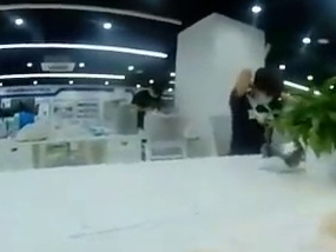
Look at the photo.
Q1. what is distance of the potted plant near (333, 114) to the camera
I need it in meters. Use a full sentence.
A1. The potted plant near (333, 114) is at a depth of 0.60 meters.

Q2. what is distance of the spot at pixel (316, 146) to the camera
I need it in meters. Use a full sentence.
A2. The spot at pixel (316, 146) is at a depth of 0.63 meters.

Q3. what is distance of the table near (37, 232) to the camera
I need it in meters. Use a full sentence.
A3. The table near (37, 232) is at a depth of 0.32 meters.

Q4. what is distance of the spot at pixel (290, 64) to the camera
I need it in meters. Use a full sentence.
A4. The spot at pixel (290, 64) is at a depth of 4.51 meters.

Q5. what is distance of the spot at pixel (109, 140) to the camera
I need it in meters. Use a full sentence.
A5. The spot at pixel (109, 140) is at a depth of 2.64 meters.

Q6. what is distance of the spot at pixel (278, 170) to the camera
I need it in meters. Use a full sentence.
A6. The spot at pixel (278, 170) is at a depth of 0.82 meters.

Q7. What's the camera depth reading for the spot at pixel (253, 34), in meters? Use a full sentence.
A7. The spot at pixel (253, 34) lies at roughly 3.62 meters from the camera.

Q8. Give me the range from the camera to the spot at pixel (56, 0). I need it in meters. Use a full sentence.
A8. Relative to the camera, the spot at pixel (56, 0) sits at a depth of 3.32 meters.

